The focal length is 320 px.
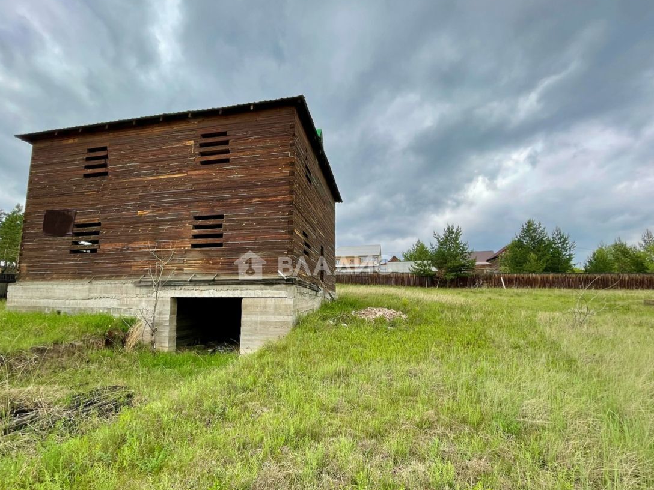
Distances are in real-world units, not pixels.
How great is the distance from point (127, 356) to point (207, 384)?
18.5 ft

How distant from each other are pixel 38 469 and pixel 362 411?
12.5ft

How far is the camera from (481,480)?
10.2 ft

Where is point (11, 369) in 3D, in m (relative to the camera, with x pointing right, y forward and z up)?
(-7.34, 7.07, -2.88)

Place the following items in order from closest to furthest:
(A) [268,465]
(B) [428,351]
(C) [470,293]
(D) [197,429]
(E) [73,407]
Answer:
(A) [268,465] < (D) [197,429] < (E) [73,407] < (B) [428,351] < (C) [470,293]

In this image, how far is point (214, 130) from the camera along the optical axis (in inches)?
485

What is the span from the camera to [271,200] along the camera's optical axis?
37.9 feet

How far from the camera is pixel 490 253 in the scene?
72.4 meters

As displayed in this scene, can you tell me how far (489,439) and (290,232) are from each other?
28.0 feet

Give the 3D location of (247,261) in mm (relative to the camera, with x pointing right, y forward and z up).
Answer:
(-2813, 11228, -590)

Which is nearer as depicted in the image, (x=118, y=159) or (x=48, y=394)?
(x=48, y=394)

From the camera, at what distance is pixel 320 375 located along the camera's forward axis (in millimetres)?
6348

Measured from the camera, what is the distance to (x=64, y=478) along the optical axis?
3.02 m

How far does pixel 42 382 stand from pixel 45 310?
7.69 m

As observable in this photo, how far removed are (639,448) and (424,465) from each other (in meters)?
2.53

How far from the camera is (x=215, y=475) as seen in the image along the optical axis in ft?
10.1

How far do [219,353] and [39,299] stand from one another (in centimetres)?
829

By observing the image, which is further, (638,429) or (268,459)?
(638,429)

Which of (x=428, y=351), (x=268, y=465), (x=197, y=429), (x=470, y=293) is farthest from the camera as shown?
(x=470, y=293)

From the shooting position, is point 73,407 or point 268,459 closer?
point 268,459

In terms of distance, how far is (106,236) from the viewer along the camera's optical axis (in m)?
12.5

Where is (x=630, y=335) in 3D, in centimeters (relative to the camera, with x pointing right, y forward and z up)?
(986, 1095, -297)

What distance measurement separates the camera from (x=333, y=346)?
8.70 meters
